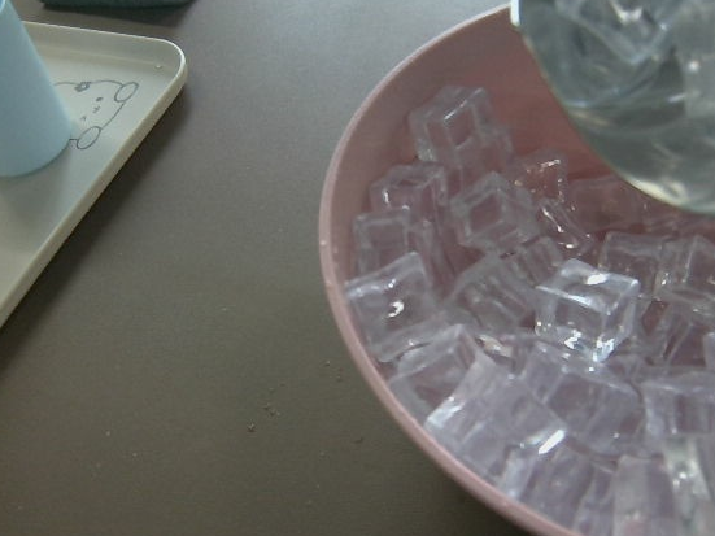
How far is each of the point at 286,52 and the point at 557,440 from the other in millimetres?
300

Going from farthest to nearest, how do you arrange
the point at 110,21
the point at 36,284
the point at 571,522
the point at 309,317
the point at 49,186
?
the point at 110,21
the point at 49,186
the point at 36,284
the point at 309,317
the point at 571,522

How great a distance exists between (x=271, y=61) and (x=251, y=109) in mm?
42

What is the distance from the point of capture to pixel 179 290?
0.284m

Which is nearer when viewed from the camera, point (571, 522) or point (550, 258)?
point (571, 522)

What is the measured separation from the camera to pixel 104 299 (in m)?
0.287

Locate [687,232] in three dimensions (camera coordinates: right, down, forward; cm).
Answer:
(13.2, -1.4, 24.1)

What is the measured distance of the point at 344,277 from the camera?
16.7 centimetres

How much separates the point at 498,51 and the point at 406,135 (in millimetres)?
50

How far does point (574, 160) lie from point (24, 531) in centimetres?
26.4

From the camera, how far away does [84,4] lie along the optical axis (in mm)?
439

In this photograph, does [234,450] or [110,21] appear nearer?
[234,450]

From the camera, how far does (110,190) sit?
0.327 meters

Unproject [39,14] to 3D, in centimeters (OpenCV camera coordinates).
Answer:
(-23.1, -18.4, 44.4)

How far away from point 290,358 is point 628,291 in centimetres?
13.7

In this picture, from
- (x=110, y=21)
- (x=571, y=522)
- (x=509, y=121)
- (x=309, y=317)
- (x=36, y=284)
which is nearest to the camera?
(x=571, y=522)

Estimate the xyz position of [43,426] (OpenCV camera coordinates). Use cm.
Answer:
(-13.3, 6.7, 25.3)

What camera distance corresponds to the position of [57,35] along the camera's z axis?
409mm

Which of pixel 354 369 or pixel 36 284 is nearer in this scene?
pixel 354 369

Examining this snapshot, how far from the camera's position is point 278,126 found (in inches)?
13.35

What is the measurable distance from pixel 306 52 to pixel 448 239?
0.674 feet

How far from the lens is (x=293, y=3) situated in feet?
1.328

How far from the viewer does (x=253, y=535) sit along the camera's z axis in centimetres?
21.7
